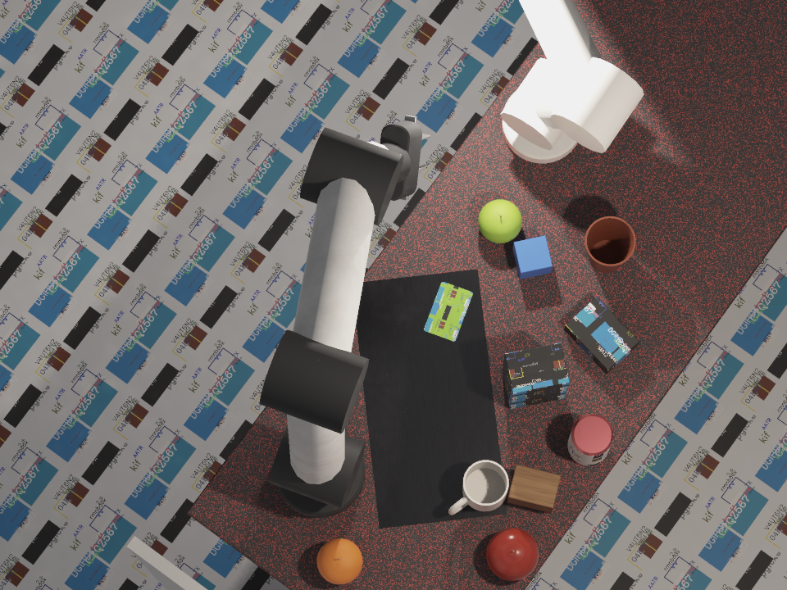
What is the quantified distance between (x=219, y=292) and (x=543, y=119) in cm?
98.8

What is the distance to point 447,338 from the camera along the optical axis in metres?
4.69

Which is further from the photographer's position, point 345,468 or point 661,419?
point 661,419

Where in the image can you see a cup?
(609, 243)

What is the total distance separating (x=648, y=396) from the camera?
15.312ft

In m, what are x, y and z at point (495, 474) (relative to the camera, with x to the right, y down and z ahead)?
(0.162, 0.284, 4.641)

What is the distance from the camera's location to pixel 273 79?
17.736 ft

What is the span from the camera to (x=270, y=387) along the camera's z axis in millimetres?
3969

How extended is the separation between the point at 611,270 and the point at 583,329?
10.8 cm

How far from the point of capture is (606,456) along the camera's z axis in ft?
15.21

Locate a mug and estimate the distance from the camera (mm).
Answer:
(483, 487), 4637 mm

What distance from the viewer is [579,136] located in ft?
14.57

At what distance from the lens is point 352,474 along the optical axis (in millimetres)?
4508

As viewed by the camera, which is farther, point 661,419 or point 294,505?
point 661,419

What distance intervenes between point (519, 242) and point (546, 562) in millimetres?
802

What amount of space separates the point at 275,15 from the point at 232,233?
422 millimetres

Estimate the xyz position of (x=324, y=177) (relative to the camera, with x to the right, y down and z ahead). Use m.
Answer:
(-0.099, -0.168, 4.166)

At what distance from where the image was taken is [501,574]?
4.56 meters
